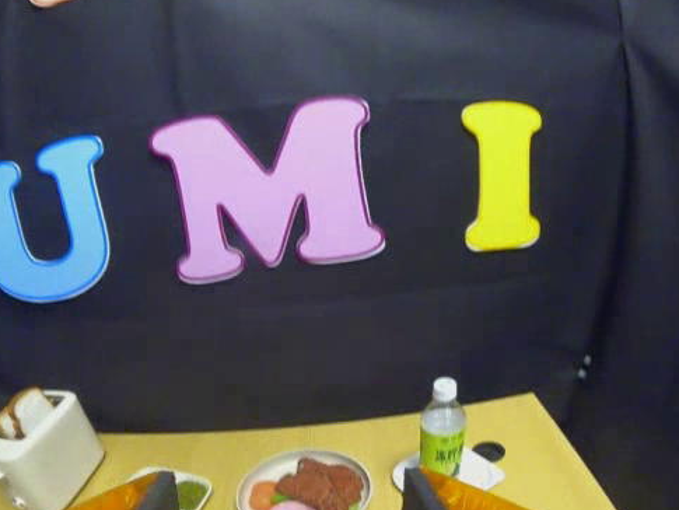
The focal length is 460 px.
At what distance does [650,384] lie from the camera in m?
0.801

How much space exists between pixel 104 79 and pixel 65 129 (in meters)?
0.123

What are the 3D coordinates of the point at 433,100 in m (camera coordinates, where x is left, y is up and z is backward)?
(-0.169, 0.315, -0.761)

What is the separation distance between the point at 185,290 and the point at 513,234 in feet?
2.021

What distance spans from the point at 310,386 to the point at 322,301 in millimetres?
193

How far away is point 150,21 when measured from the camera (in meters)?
0.658

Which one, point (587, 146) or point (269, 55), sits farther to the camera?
point (587, 146)

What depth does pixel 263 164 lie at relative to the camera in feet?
2.442

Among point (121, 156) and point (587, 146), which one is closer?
point (121, 156)

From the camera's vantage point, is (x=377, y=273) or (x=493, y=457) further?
(x=377, y=273)

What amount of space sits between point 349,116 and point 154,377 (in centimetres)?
65.1

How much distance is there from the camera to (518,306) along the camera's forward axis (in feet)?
2.846

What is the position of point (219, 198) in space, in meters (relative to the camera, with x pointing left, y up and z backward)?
(0.198, 0.111, -0.741)

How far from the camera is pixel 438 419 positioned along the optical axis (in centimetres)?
52.8

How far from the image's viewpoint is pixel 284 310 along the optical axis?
2.621ft

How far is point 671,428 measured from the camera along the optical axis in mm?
726

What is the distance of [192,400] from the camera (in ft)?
2.666

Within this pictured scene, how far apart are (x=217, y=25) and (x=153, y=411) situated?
84.2 cm

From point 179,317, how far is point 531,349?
2.343 feet

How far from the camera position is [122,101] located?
68.2cm

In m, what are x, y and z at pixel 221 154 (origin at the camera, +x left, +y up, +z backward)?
(0.190, 0.193, -0.726)
